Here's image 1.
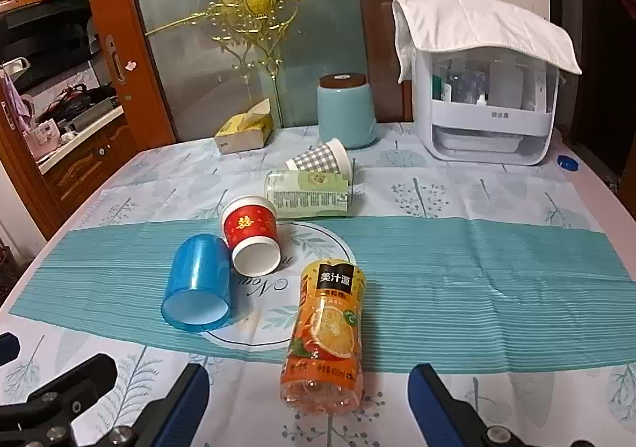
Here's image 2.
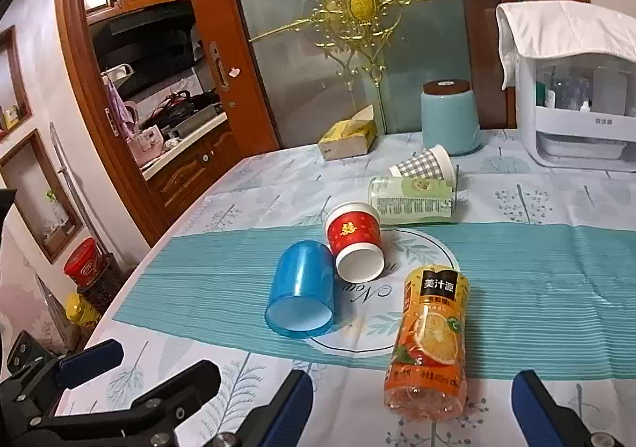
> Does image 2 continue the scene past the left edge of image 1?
Yes.
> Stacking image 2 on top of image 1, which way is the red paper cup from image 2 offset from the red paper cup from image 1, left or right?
Right.
